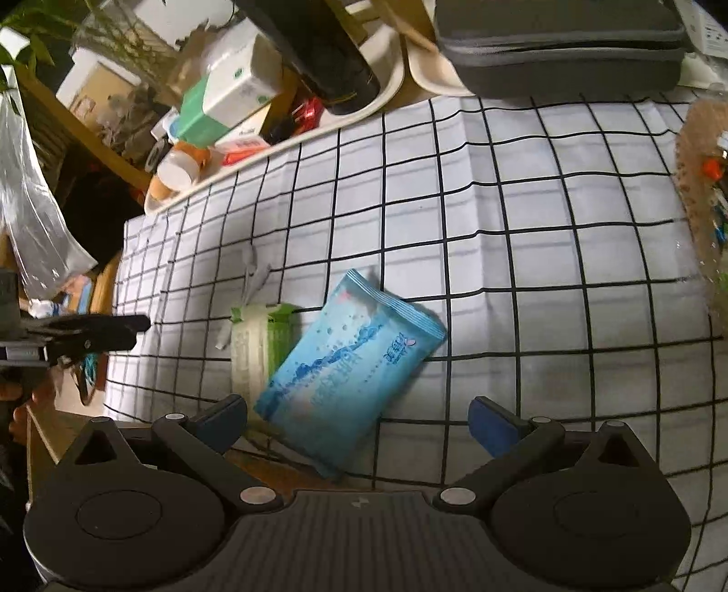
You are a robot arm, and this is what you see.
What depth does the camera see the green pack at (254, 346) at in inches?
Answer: 10.0 inches
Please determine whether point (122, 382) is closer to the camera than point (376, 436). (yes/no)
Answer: no
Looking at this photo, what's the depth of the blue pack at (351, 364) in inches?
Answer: 8.4 inches
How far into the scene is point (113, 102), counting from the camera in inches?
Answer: 30.7 inches
